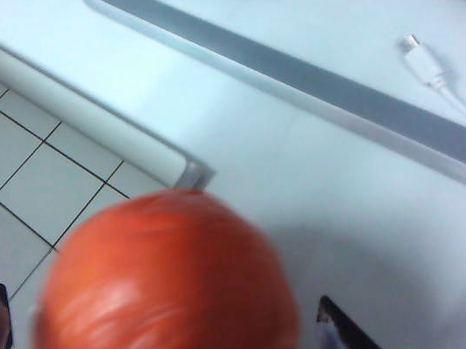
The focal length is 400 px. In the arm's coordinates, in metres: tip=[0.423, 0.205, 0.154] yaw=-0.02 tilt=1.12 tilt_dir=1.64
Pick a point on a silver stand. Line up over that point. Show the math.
Silver stand: at (281, 64)
Where the gripper would land: (205, 341)
Error right in the picture ~ 0.039 m
Error up in the picture ~ 0.123 m
Picture right, in the arm's axes = (cos(yaw), sin(yaw)) = (cos(-0.02), sin(-0.02)) = (1.000, -0.020)
Picture up, in the arm's axes = (-sin(yaw), cos(yaw)) = (0.020, 1.000)
Move = error right * picture right + error up * picture up = 0.039 * (1.000, -0.020) + 0.123 * (0.020, 1.000) = (0.041, 0.122) m
New position = tip + move = (0.423, 0.205) + (0.041, 0.122) = (0.464, 0.327) m
Distance to move = sqrt(0.041**2 + 0.122**2) = 0.129 m
Lined up to begin with (within 0.02 m)? 0.129 >= 0.02, so no
